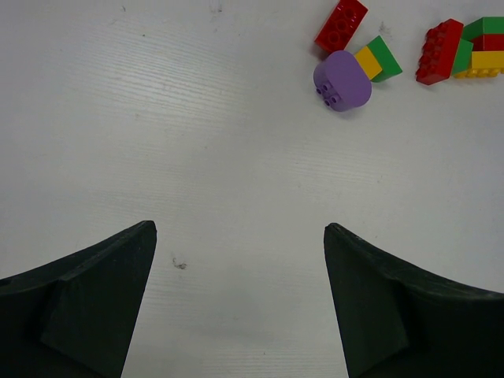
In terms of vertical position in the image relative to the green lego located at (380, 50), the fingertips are further down.
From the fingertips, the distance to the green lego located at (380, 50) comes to 28.3 centimetres.
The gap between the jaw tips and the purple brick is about 23.6 centimetres.
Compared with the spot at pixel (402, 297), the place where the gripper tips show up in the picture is higher.
